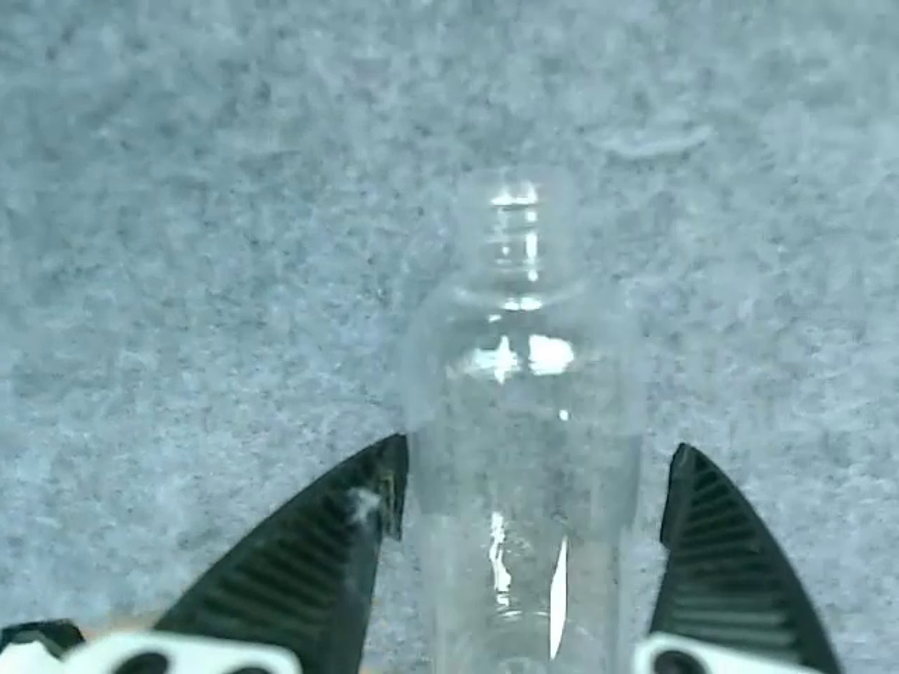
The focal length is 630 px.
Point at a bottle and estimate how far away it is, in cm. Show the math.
Pixel: (523, 403)
Edge pixels: (406, 421), (641, 421)
Span in the image = 641 - 406 = 235 px
True span: about 4.7 cm
Distance from the camera = focal length * true span / span in the image = 630 * 4.7 / 235 = 12.6 cm
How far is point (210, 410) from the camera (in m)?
0.14
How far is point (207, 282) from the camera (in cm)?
12.4
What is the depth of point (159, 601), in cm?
15.6
